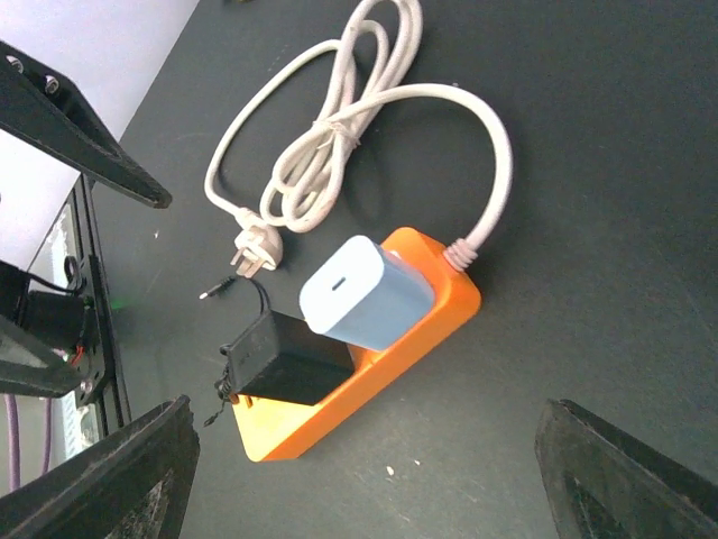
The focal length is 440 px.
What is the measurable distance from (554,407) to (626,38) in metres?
0.196

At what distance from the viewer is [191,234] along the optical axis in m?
0.423

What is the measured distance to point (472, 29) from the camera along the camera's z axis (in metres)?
0.260

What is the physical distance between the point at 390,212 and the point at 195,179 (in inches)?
10.32

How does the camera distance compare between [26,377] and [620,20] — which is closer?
[26,377]

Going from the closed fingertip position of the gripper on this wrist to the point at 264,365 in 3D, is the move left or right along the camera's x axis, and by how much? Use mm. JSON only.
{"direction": "left", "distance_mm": 41}

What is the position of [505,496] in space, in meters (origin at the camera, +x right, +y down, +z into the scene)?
(0.065, 0.097, 0.187)

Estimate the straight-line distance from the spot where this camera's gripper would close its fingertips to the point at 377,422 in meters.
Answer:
0.151

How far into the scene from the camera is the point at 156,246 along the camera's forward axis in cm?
46.6

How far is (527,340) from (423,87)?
0.501 feet

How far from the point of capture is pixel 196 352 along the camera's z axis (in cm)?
36.8

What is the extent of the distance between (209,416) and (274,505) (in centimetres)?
9.6

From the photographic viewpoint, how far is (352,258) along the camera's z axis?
0.179 meters

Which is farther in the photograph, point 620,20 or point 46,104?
point 620,20

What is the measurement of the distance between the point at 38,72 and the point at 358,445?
8.86 inches

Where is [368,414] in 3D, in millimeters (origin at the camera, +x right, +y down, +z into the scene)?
(8, 80, 243)

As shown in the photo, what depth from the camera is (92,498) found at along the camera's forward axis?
6.1 centimetres

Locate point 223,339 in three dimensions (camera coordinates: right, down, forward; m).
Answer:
(-0.103, 0.054, 0.347)

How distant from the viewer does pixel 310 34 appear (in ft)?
1.225

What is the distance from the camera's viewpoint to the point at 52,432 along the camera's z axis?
1.701 feet

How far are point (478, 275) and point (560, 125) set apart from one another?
83 mm

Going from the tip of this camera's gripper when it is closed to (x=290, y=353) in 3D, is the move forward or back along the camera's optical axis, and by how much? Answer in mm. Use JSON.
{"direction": "forward", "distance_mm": 91}

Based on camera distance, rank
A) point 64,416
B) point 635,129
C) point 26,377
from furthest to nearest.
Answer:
point 64,416 > point 635,129 > point 26,377

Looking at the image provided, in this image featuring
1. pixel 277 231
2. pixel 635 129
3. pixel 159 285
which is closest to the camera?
pixel 635 129

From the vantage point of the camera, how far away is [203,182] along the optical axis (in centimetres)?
43.3

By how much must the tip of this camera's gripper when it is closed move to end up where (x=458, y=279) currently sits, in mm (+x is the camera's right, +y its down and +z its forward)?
(46, -29, 109)

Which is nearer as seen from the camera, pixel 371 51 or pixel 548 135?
pixel 548 135
